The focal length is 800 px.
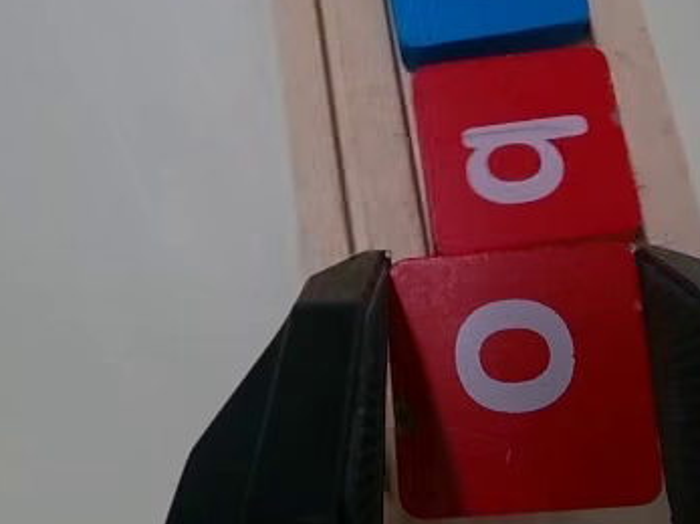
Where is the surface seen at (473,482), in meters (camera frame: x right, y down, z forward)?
(0.014, 0.025, 0.092)

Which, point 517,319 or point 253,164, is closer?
point 517,319

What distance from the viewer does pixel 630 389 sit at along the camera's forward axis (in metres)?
0.090

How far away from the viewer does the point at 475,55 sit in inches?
4.39

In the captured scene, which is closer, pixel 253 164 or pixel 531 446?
pixel 531 446

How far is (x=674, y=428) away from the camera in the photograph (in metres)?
0.083

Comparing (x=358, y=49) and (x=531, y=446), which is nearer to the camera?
(x=531, y=446)

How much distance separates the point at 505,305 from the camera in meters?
0.094

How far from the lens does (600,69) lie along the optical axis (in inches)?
4.18

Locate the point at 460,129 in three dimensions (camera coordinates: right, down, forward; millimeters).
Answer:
(15, -18, 108)

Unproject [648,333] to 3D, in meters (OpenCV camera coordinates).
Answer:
(0.035, 0.008, 0.091)

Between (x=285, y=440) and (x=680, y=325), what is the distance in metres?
0.042

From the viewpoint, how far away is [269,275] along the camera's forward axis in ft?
0.418

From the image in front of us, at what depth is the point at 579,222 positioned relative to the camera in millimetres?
103

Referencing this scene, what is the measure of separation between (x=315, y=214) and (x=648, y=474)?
0.209 ft

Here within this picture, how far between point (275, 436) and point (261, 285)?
61 millimetres

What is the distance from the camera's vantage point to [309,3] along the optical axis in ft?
0.445

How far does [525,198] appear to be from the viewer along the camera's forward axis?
0.104 m

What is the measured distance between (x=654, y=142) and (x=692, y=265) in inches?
1.72

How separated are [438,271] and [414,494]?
26 mm
